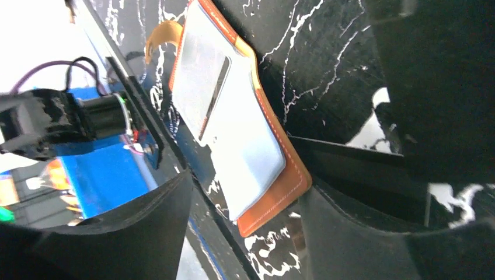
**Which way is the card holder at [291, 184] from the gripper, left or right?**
right

